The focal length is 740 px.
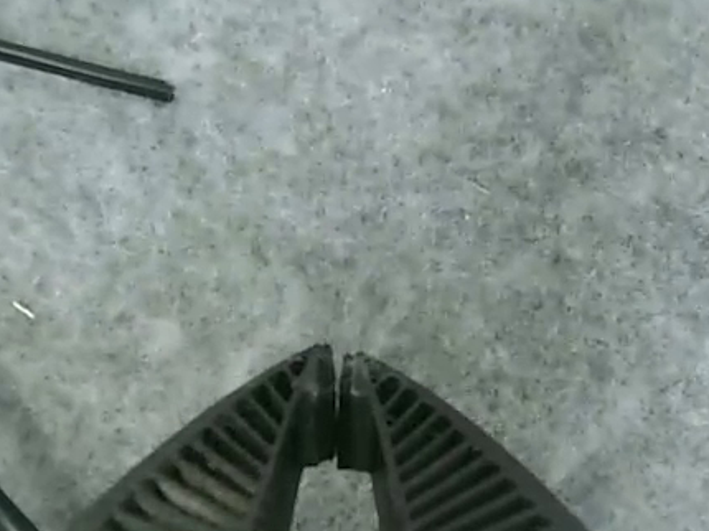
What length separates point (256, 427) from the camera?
4.36 inches

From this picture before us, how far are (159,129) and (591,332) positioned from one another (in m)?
0.096

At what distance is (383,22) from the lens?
0.508 ft

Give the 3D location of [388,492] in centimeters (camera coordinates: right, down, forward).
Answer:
(0.4, 2.9, 9.7)

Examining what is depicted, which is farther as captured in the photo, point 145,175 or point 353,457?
point 145,175

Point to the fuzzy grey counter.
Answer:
[594, 104]

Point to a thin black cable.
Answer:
(17, 55)

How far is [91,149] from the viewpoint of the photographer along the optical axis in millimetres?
144

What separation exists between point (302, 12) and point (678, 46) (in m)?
0.084

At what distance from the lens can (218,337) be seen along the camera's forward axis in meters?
0.142

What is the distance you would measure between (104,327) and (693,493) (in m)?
0.121

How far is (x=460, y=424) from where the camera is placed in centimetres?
10.7

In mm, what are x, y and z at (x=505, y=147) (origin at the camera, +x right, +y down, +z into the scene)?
(32, -25, 154)

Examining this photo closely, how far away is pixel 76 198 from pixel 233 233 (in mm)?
29

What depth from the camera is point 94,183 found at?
0.470 ft

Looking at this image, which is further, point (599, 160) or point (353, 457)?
point (599, 160)

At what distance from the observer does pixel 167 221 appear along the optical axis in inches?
5.67

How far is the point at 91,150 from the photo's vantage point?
0.144m

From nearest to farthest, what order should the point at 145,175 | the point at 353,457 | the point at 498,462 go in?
the point at 498,462 → the point at 353,457 → the point at 145,175
